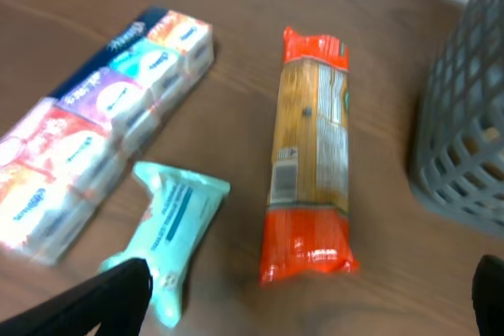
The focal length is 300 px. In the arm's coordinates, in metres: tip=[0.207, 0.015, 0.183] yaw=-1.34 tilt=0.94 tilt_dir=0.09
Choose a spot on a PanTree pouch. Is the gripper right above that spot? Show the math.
PanTree pouch: pixel (305, 234)
Where the gripper would land: (249, 304)
Error right in the image ≈ 0.043 m
Error up in the image ≈ 0.057 m
Image right, in the arm's axes = (cos(yaw), sin(yaw)) = (cos(-1.34), sin(-1.34)) = (0.229, -0.973)
Image up, in the arm's axes = (-sin(yaw), cos(yaw)) = (0.973, 0.229)
Move = error right × image right + error up × image up = 0.043 × (0.229, -0.973) + 0.057 × (0.973, 0.229) = (0.065, -0.029) m
Target = tip + move = (0.207, 0.015) + (0.065, -0.029) = (0.272, -0.014) m
Length of the move = √(0.065² + (-0.029)²) = 0.071 m
Lined up (within 0.02 m)? 0.071 ≥ 0.02, so no
